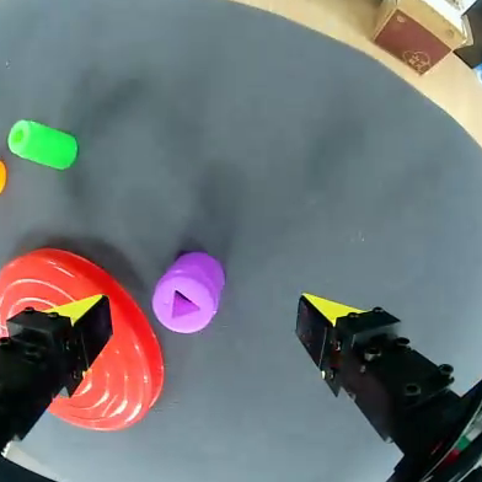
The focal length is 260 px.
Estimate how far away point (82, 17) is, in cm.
18.2
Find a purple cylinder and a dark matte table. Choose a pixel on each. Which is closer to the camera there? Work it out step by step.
Purple cylinder: at (188, 293), depth ~ 12.2 cm
Dark matte table: at (326, 106), depth ~ 16.1 cm
Depths: 12.2 < 16.1
Closer: purple cylinder
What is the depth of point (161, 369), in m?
0.17
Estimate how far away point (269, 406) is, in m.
0.16
